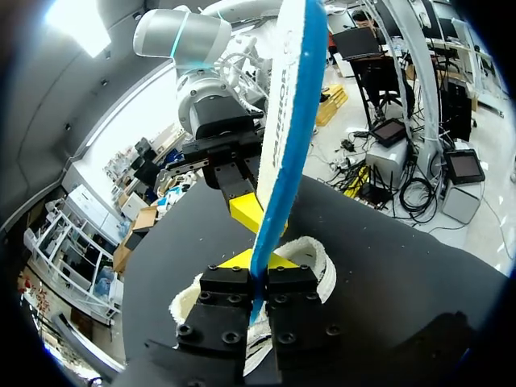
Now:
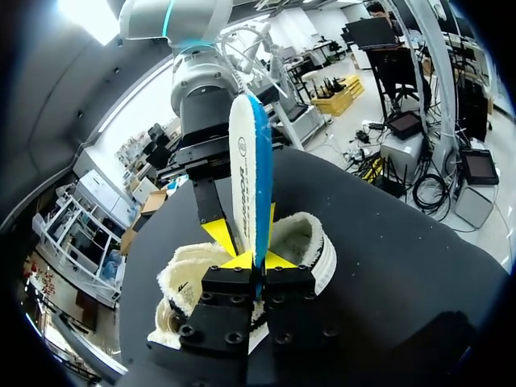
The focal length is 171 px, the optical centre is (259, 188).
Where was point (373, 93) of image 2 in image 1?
[357, 101]
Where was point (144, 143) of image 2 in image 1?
[132, 157]
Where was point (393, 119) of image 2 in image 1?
[377, 127]
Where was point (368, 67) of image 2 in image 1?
[351, 75]
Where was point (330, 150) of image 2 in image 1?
[317, 160]
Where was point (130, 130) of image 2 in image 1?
[117, 144]
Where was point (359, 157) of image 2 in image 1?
[346, 166]
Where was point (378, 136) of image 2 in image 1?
[363, 144]
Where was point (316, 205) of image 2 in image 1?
[310, 223]
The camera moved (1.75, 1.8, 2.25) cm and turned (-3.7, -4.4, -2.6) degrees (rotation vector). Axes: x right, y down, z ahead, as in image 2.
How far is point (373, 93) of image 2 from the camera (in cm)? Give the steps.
In image 1: (357, 101)
Lens distortion: too large to triangulate
Estimated depth: about 174.9 cm
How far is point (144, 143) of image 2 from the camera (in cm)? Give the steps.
In image 1: (132, 157)
Lens distortion: too large to triangulate
Estimated depth: about 377.4 cm
